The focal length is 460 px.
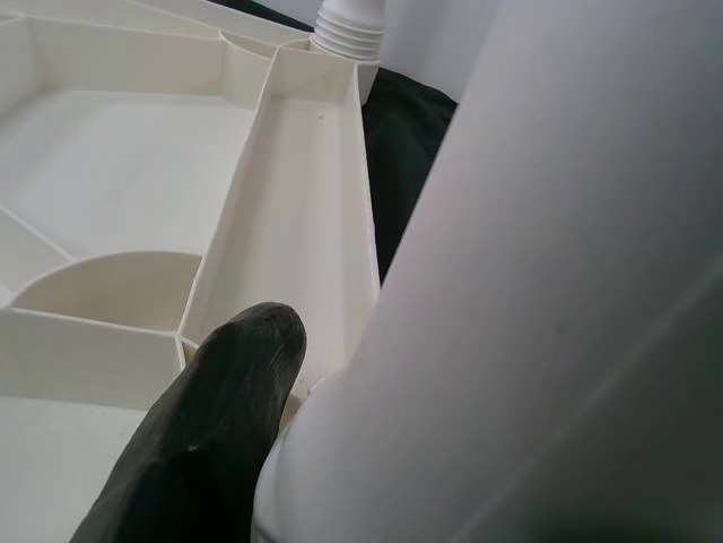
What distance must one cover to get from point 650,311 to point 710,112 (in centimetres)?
1.6

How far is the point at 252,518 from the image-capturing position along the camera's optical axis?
6.4cm

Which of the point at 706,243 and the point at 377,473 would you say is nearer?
the point at 706,243

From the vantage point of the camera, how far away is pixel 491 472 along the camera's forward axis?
4.8cm

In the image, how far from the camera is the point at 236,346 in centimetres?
7.5

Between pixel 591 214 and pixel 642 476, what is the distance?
0.085ft

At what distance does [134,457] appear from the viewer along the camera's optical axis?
0.058 m

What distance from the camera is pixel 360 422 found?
6.0cm

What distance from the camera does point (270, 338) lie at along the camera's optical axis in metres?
0.083

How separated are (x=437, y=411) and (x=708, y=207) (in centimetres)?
3.2

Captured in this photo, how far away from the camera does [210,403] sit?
0.061m

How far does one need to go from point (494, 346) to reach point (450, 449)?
0.013m

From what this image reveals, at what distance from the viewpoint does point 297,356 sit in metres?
0.097

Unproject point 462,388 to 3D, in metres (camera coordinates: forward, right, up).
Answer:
(0.049, 0.011, -0.013)

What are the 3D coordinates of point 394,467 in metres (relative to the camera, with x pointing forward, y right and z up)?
(0.056, 0.004, -0.025)

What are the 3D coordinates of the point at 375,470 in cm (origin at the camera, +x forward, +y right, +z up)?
(5.9, 0.2, -2.6)

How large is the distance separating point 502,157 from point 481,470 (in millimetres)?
33

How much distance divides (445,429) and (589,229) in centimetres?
2.6

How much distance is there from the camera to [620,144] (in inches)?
1.49

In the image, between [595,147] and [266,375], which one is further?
[266,375]

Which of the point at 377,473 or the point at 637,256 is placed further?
the point at 377,473
